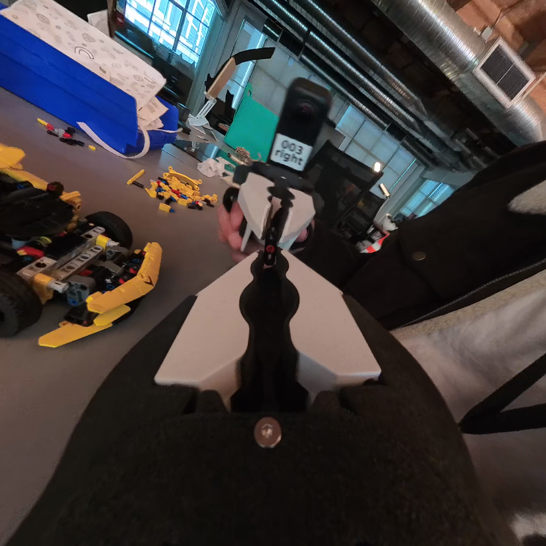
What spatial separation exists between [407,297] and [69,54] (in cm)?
71.8

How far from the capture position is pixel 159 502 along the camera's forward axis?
40 mm

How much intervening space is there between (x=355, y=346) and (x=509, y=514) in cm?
21.2

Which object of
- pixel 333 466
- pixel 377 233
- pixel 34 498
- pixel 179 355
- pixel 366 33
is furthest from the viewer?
pixel 366 33

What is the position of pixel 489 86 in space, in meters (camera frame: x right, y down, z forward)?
(2.534, -2.185, 2.677)

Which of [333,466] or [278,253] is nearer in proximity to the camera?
[333,466]

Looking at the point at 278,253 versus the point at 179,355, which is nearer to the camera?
the point at 179,355

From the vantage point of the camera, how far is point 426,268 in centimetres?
29.6

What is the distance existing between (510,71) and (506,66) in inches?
2.80

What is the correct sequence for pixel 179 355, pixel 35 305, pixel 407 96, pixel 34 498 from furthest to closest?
pixel 407 96, pixel 35 305, pixel 34 498, pixel 179 355

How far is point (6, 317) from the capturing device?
0.415ft

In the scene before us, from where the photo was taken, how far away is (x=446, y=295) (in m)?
0.270

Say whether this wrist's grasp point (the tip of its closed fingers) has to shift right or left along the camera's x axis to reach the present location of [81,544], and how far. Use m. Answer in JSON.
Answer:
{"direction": "left", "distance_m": 0.030}

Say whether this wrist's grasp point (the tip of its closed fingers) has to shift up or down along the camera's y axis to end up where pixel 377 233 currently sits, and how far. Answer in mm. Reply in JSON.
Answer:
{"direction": "up", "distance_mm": 618}

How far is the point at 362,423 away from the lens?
5.1 cm

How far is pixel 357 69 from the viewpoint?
4540 mm

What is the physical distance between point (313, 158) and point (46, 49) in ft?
4.022

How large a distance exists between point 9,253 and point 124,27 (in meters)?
6.158

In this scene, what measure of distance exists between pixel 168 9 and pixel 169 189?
7.120m

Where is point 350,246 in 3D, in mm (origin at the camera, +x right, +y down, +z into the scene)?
(153, -53, 451)

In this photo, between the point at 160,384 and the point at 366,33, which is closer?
the point at 160,384

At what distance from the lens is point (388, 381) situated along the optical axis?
6.4cm

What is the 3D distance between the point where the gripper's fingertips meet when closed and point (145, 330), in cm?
12.9

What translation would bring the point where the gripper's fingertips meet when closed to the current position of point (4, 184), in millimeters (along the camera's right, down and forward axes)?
(-201, -52, 18)

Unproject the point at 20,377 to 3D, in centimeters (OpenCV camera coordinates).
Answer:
(-14.3, 5.9, 12.9)

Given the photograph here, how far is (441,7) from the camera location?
2.449m

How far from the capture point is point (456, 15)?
98.57 inches
